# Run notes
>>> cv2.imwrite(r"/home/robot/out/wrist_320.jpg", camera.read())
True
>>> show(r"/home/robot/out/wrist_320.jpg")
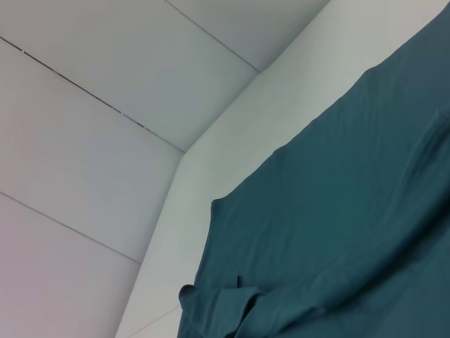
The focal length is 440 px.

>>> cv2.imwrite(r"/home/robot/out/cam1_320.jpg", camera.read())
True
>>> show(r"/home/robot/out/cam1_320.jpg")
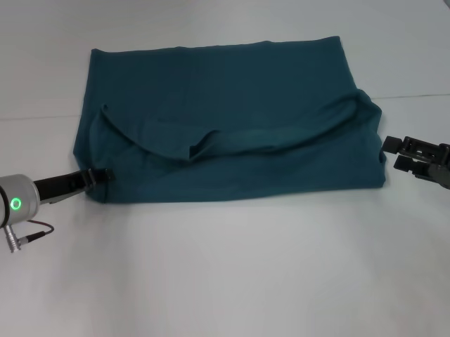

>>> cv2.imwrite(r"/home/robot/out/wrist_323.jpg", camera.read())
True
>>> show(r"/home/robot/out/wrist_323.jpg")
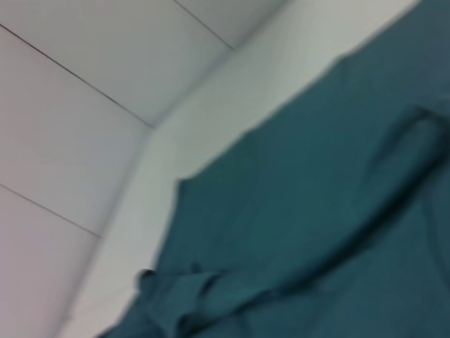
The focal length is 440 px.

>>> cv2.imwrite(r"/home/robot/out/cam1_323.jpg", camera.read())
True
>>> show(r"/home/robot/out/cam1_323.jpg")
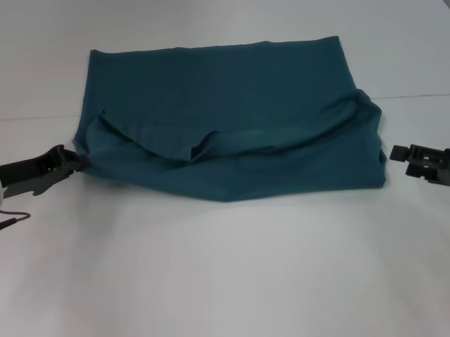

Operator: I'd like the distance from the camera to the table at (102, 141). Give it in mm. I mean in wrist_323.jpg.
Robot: 1201
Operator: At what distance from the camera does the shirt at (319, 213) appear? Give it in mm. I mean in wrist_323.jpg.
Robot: 438
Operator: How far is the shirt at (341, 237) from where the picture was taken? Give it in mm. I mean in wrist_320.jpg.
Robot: 450
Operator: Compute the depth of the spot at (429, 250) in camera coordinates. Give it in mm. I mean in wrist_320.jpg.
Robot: 342
